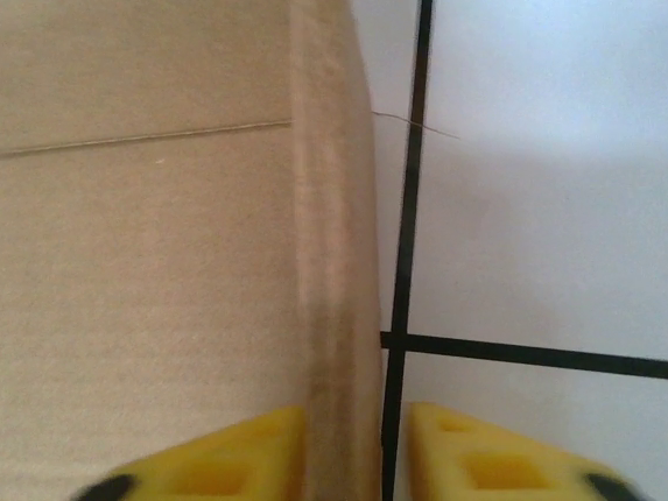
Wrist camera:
The spot at (x=328, y=284) appears at a camera distance of 9.9 cm.
Straight-line distance, the spot at (x=49, y=240) to the spot at (x=133, y=153): 3.4 cm.
From the lens, the spot at (x=253, y=371) is about 11.0 cm away.
The camera is separated from the spot at (x=265, y=223) by 11.7 cm.
The z-distance from the camera to the spot at (x=133, y=153) is 12.9 cm.
